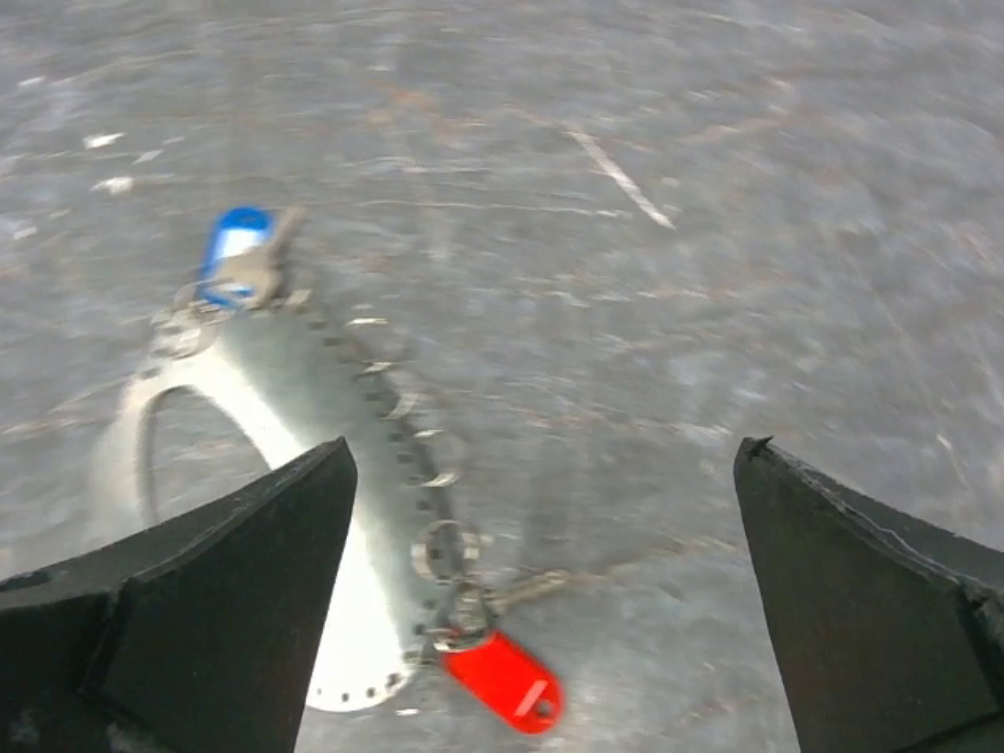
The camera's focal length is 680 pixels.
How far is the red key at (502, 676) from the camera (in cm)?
24.3
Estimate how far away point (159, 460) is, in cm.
26.2
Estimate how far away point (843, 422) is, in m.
0.28
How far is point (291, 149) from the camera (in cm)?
30.4
